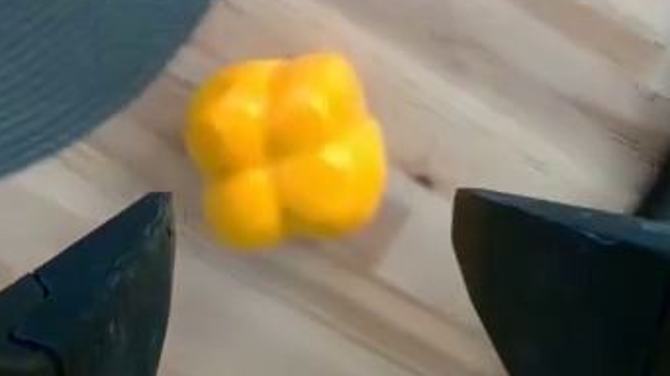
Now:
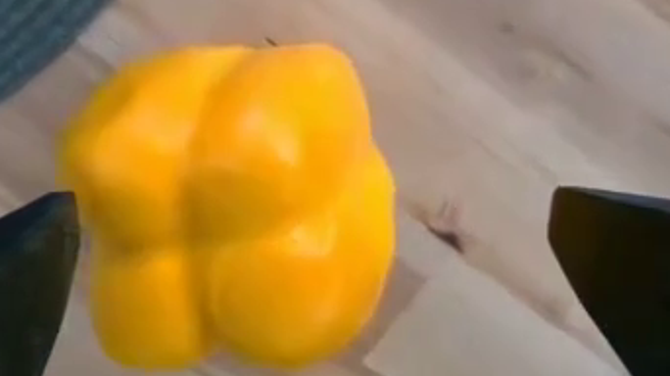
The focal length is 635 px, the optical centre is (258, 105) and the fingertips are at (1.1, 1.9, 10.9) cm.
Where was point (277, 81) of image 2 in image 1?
[312, 70]
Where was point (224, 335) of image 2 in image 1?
[294, 214]
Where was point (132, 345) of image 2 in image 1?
[242, 227]
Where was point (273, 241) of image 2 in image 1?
[317, 155]
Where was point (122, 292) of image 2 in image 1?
[234, 196]
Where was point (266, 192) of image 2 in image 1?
[311, 128]
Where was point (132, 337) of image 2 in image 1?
[241, 222]
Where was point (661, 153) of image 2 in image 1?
[554, 111]
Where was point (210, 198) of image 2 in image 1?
[280, 134]
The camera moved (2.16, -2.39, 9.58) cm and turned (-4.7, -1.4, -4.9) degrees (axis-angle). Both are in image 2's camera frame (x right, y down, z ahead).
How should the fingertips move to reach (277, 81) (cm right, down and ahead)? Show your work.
Same point in image 1: (312, 70)
Lens distortion: small
Corrected for the turn = (312, 70) rotated by (4.7, 1.4, 4.9) degrees = (333, 23)
Shift in y = 23 − 81 = -58 px
Pixels from centre = 23 − 105 = -82 px
Depth = (focal length × move down − pixels from centre × move ahead) / shift = (635 × (-2.39) − (-82) × 9.58) / (-58) = (-1517.65 − (-785.56)) / (-58) = -732.09 / (-58) = 12.6 cm
Right of the camera = (x − centre x) × depth / focal length = (277 − 258) × 12.6 / 635 = 0.4 cm
Down from the camera = (y − centre y) × depth / focal length = (81 − 105) × 12.6 / 635 = -0.5 cm
Offset = (right, down, depth) − fingertips = (0.4, -0.5, 12.6) − (1.1, 1.9, 10.9) = (-0.7, -2.4, 1.7) cm
Between the fingers? no
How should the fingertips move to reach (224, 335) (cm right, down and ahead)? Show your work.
Same point in image 1: (294, 214)
Lens distortion: small
Corrected for the turn = (294, 214) rotated by (4.7, 1.4, 4.9) degrees = (302, 164)
Shift in y = 164 − 335 = -171 px
Pixels from centre = 164 − 105 = 59 px
Depth = (focal length × move down − pixels from centre × move ahead) / shift = (635 × (-2.39) − 59 × 9.58) / (-171) = (-1517.65 − 565.22) / (-171) = -2082.87 / (-171) = 12.2 cm
Right of the camera = (x − centre x) × depth / focal length = (224 − 258) × 12.2 / 635 = -0.7 cm
Down from the camera = (y − centre y) × depth / focal length = (335 − 105) × 12.2 / 635 = 4.4 cm
Offset = (right, down, depth) − fingertips = (-0.7, 4.4, 12.2) − (1.1, 1.9, 10.9) = (-1.8, 2.5, 1.3) cm
Between the fingers? no
